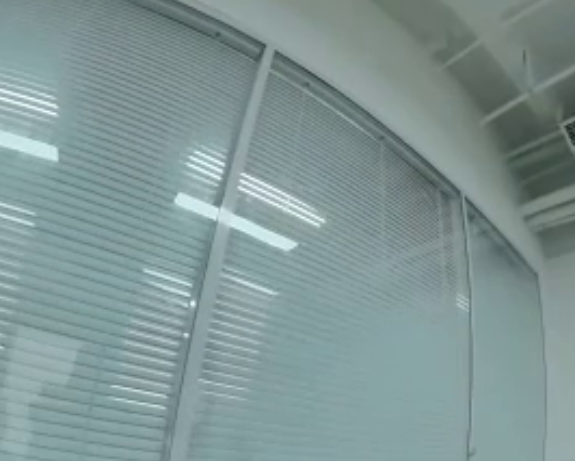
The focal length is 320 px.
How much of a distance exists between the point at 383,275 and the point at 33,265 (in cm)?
94.2

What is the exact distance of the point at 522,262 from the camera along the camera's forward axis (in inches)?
75.74

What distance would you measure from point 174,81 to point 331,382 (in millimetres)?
894

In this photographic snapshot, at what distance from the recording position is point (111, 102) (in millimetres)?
736

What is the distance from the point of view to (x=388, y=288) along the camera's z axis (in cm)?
102.4

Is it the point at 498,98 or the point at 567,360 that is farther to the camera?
the point at 498,98

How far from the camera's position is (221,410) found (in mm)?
588

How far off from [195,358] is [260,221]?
0.39m

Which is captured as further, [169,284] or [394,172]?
[394,172]

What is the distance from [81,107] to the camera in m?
0.69

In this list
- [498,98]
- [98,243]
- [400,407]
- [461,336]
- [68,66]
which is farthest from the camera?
[498,98]

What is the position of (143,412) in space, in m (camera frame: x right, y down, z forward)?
(-0.275, 0.328, 0.510)

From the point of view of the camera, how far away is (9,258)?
49.3 cm

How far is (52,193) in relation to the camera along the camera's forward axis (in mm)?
583

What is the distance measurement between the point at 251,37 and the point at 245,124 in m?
0.43

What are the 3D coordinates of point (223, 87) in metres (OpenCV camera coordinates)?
(-0.175, -0.416, 0.957)

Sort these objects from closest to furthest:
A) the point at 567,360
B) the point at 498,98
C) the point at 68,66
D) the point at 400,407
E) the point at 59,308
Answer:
the point at 59,308
the point at 68,66
the point at 400,407
the point at 567,360
the point at 498,98

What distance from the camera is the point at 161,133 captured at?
779 millimetres

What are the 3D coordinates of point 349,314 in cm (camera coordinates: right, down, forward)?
(17.5, 22.9, 88.8)

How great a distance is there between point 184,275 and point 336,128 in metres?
0.81

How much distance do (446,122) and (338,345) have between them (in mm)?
1631

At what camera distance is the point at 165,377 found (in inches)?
22.04
